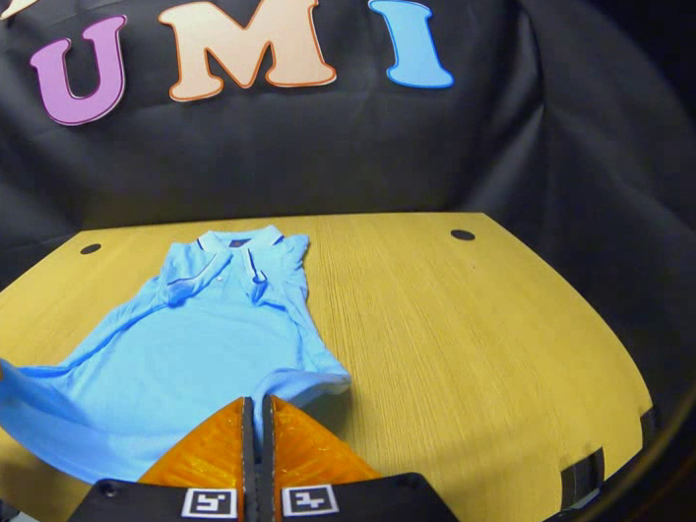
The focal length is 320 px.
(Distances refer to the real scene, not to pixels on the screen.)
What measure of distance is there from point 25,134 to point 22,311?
49.0 centimetres

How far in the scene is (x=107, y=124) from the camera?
0.49 m

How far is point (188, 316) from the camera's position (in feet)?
1.25

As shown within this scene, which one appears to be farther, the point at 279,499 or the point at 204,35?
the point at 204,35

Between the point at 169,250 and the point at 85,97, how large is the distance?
0.47 metres

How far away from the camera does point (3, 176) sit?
378 millimetres

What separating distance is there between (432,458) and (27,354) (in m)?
0.54

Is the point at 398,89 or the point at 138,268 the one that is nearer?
the point at 138,268

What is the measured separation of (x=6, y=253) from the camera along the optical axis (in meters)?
0.48

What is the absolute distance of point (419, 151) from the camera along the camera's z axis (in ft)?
2.29

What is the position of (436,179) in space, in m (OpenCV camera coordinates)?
(0.233, -0.225, 0.750)

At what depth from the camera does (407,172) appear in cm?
72.4

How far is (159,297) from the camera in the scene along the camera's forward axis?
0.40 metres

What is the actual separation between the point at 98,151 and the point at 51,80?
10.23 inches

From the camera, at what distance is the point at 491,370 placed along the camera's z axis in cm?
32.9

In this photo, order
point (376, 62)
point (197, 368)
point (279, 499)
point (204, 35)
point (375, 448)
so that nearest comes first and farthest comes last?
point (279, 499), point (375, 448), point (197, 368), point (204, 35), point (376, 62)

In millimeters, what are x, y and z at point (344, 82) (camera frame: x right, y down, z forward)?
(22, -436, 585)

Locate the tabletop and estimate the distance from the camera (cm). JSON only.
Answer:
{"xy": [491, 348], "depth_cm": 36.3}
